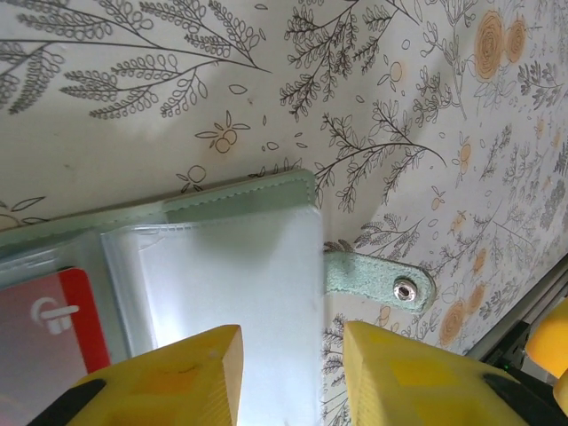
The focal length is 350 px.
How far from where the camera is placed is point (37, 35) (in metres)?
0.078

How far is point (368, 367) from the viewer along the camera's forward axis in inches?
2.66

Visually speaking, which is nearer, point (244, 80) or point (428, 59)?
point (244, 80)

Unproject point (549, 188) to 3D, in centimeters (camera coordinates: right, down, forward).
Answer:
(28.0, -2.7, 36.5)

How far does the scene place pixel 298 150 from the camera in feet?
0.443

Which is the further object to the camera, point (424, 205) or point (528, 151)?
point (528, 151)

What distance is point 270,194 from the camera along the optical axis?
0.123 meters

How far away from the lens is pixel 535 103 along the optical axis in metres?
0.283

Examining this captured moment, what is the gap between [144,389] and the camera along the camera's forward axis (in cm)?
6.5

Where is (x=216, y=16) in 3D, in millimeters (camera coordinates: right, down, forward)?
(-21, -59, 103)

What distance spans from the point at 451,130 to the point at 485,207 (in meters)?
0.092

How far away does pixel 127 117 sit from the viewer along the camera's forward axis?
94 mm

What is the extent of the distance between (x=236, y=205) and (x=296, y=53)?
59 millimetres

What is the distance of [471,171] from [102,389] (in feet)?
0.801

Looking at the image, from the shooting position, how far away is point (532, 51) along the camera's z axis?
0.256 m

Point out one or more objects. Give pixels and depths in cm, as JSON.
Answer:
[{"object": "red card", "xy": [53, 311], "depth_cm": 8.2}]

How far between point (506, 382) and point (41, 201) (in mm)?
109

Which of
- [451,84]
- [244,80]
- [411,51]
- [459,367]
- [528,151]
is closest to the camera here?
[459,367]
